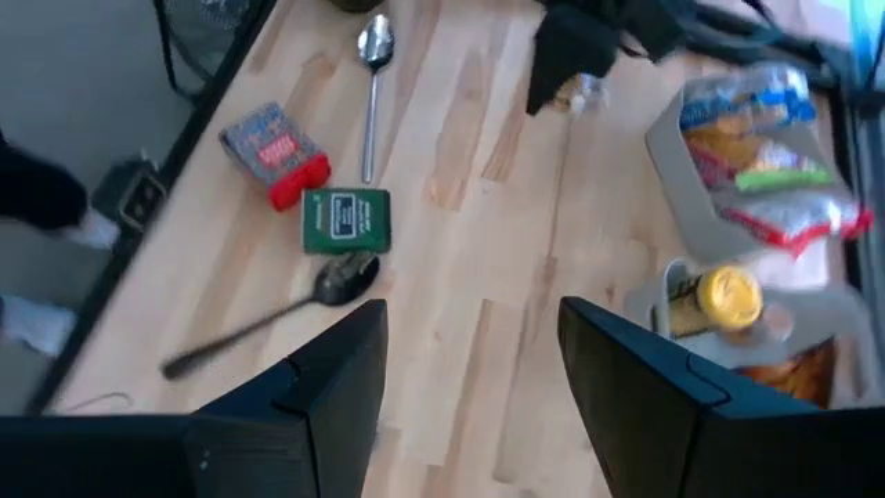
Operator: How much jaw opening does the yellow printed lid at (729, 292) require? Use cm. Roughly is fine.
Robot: 5 cm
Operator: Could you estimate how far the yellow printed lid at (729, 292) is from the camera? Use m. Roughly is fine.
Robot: 0.36 m
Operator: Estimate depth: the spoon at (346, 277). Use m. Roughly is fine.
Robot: 0.41 m
